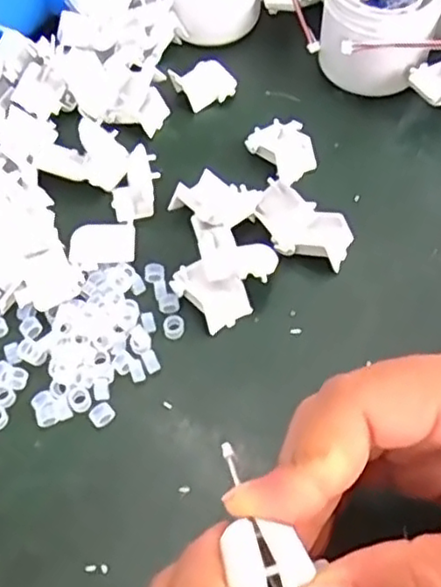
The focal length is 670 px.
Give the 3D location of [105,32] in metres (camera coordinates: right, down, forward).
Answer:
(-0.064, -0.145, 0.364)

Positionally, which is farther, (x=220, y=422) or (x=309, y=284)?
(x=309, y=284)

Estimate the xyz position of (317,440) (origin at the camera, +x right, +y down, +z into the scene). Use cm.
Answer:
(2.5, 3.8, 17.6)

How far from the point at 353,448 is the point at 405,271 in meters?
0.15

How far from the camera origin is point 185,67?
0.37m

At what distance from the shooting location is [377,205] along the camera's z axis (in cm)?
32.6

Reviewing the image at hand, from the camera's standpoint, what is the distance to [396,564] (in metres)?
0.17

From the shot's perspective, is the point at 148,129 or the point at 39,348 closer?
the point at 39,348

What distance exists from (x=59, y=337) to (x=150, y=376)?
42mm

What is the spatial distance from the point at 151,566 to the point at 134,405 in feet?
0.20

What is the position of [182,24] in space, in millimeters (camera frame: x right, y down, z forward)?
(-21, -152, 371)

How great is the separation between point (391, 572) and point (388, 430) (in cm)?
3.3

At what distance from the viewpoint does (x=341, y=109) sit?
14.21 inches

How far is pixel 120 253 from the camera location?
303 millimetres

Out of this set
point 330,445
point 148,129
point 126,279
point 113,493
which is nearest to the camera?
point 330,445

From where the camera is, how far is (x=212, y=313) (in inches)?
11.47

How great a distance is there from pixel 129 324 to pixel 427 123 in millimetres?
188

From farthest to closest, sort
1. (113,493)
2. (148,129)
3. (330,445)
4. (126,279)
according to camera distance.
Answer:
(148,129) → (126,279) → (113,493) → (330,445)

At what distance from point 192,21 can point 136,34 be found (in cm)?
3.3

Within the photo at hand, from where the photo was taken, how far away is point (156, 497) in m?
0.26

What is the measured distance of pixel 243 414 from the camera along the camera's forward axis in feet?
0.90

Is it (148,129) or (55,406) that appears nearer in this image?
(55,406)

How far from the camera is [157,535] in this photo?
0.25m
